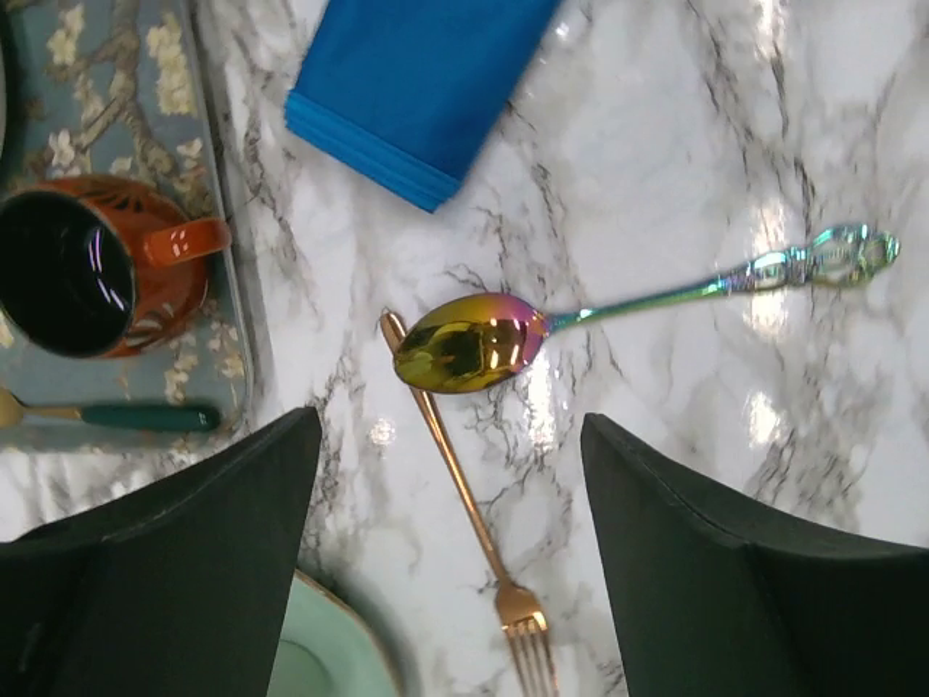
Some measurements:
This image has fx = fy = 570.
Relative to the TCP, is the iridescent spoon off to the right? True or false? True
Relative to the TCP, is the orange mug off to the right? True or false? False
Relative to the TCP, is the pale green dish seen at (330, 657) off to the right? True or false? False
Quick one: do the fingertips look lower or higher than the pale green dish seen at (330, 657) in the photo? Higher
